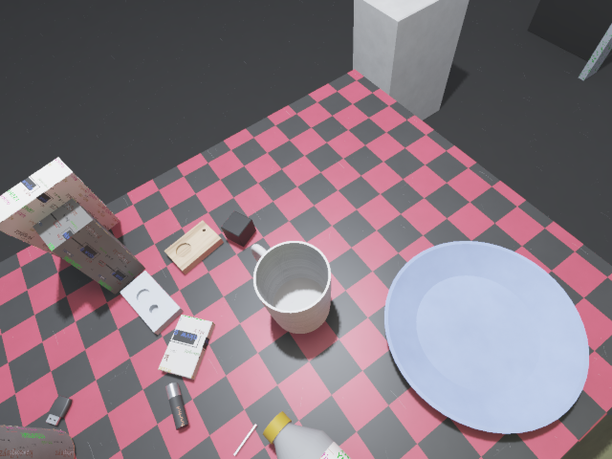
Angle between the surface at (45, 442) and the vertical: 0°
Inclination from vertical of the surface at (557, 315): 61°
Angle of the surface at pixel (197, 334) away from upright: 90°
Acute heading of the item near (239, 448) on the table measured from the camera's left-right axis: 53°
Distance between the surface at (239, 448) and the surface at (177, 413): 3 inches
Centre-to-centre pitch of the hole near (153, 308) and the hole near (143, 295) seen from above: 1 inch
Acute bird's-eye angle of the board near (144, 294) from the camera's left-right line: 43°
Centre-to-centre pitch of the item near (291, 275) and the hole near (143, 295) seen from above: 8 inches
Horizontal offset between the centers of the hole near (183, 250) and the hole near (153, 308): 4 inches
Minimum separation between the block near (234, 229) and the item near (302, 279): 2 inches
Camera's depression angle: 59°
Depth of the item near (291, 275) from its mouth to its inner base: 4 inches
